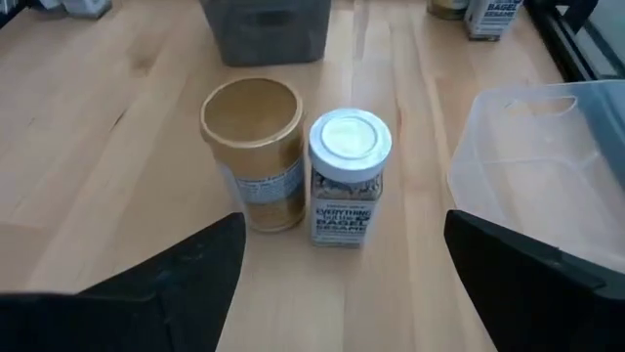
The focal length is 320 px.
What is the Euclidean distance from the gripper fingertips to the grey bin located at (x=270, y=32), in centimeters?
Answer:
28.6 centimeters
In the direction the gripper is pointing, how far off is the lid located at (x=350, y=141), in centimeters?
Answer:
7.0 centimeters
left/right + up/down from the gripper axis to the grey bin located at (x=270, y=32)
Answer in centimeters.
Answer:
left 5.7 centimeters, up 7.9 centimeters
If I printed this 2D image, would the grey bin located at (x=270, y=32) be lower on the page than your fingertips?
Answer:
no
